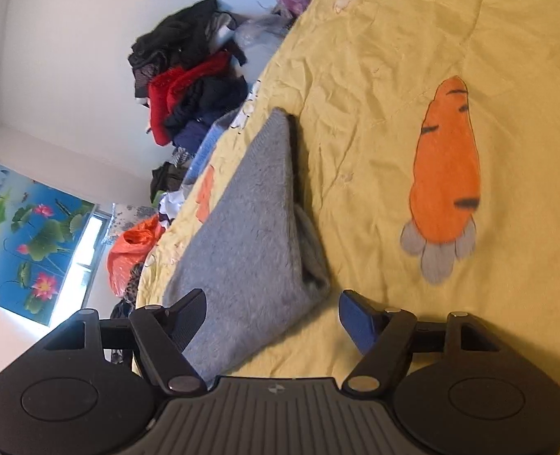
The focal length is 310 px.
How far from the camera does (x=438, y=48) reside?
5.62 inches

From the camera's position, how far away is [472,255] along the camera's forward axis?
10.1 centimetres

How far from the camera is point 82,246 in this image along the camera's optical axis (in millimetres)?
2184

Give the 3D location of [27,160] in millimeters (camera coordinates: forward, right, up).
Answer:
(2186, -2482, 650)

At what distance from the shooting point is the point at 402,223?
14.1cm

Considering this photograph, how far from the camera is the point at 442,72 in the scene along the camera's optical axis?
13.7 centimetres

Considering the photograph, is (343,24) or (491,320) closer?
(491,320)

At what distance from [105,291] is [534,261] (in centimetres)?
256.5

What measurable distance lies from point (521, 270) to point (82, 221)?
285.5 centimetres

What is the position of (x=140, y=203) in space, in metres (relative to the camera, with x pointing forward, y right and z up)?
(2.733, -1.344, 0.233)

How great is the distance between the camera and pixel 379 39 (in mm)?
208

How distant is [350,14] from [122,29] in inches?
89.90

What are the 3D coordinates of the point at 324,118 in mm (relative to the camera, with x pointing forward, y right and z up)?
(256, 39, 96)

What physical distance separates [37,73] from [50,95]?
0.269m

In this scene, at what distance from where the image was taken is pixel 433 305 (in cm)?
11.1

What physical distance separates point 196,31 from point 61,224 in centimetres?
191.4

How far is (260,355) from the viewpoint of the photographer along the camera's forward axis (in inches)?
8.35

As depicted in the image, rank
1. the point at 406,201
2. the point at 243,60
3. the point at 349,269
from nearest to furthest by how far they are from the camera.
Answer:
the point at 406,201 → the point at 349,269 → the point at 243,60

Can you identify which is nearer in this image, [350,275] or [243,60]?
[350,275]

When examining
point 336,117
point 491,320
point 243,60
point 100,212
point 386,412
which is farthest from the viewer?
point 100,212

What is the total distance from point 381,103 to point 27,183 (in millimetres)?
3079

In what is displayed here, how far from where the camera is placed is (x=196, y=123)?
1.540m

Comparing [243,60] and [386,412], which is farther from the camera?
[243,60]
